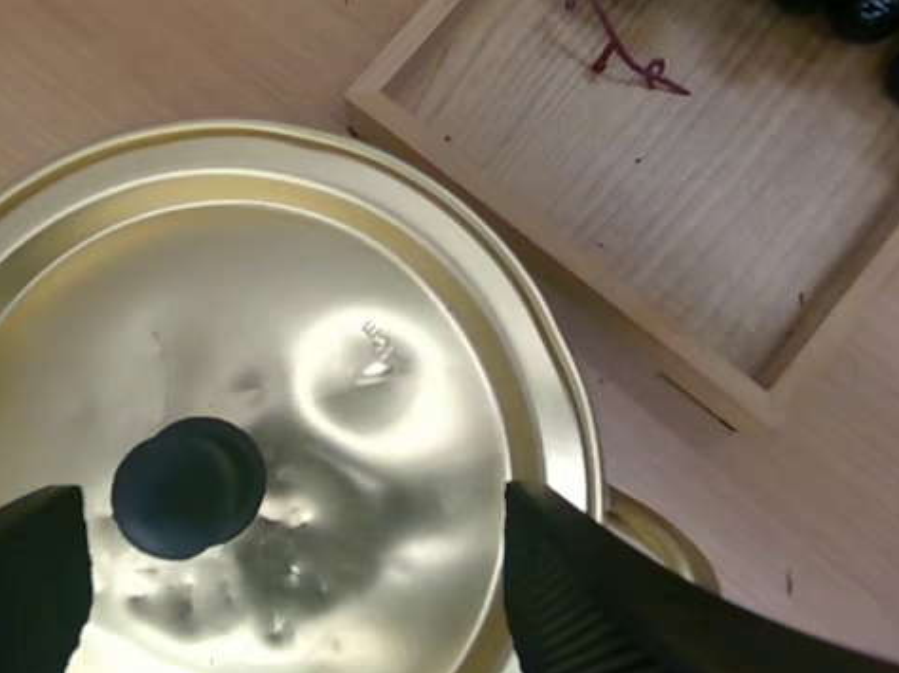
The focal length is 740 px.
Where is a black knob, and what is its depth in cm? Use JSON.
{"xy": [190, 488], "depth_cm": 13.7}
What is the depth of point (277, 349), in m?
0.168
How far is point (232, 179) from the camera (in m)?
0.174
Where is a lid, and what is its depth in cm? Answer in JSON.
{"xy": [277, 283], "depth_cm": 17.2}
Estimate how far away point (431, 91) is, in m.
0.241
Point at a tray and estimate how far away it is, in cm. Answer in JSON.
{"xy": [733, 218], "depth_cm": 23.2}
